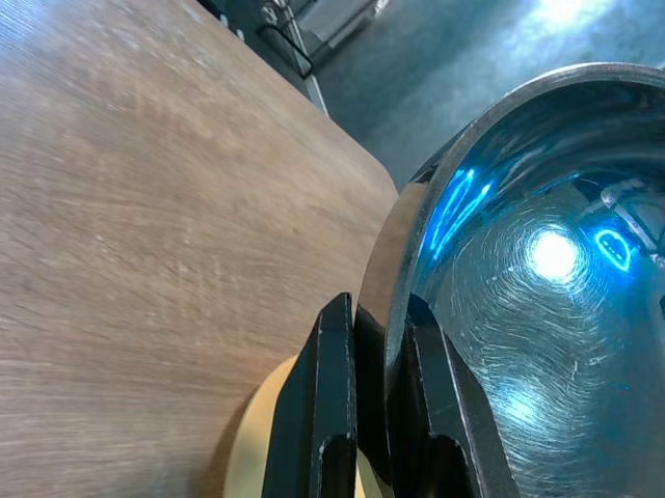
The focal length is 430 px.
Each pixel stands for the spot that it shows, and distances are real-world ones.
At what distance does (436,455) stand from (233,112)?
0.358m

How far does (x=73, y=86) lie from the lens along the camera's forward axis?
0.229m

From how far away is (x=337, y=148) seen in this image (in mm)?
562

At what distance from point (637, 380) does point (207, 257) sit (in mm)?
210

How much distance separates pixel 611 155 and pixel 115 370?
19.6 cm

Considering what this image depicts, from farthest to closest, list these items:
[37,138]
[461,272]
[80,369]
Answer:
[37,138]
[80,369]
[461,272]

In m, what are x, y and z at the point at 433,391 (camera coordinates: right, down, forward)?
(0.016, 0.024, 0.069)

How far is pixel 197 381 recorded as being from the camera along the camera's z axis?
19.6 cm

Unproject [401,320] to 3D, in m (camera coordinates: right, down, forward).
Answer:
(0.012, 0.013, 0.077)

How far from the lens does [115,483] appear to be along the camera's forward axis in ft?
0.483

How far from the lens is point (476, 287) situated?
0.415ft

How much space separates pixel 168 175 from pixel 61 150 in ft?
0.208

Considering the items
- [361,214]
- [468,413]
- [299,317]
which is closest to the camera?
[468,413]

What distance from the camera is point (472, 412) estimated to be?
68 millimetres

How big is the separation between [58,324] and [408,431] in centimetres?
14.8

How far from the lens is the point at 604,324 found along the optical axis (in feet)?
0.477

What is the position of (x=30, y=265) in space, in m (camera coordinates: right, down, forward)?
(-0.119, 0.007, 0.162)

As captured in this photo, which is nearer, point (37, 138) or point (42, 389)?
point (42, 389)

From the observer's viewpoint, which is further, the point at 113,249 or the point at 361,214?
the point at 361,214

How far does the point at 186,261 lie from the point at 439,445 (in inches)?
7.70

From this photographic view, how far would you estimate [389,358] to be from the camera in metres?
0.075

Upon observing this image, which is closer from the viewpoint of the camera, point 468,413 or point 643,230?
point 468,413

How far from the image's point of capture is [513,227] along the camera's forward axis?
0.438 ft
